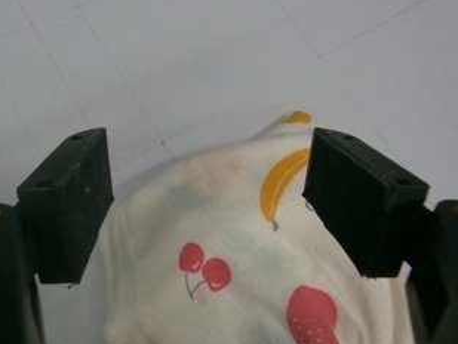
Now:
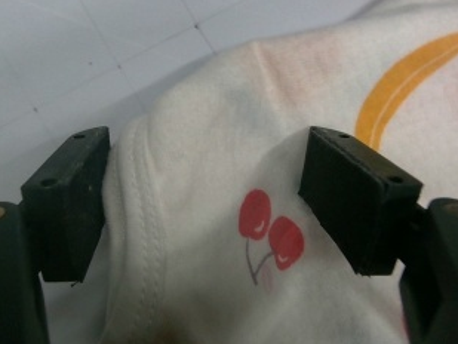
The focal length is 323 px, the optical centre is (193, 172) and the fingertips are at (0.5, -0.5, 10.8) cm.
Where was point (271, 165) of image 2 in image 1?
[203, 227]
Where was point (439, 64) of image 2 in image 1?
[303, 164]
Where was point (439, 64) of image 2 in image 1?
[303, 164]
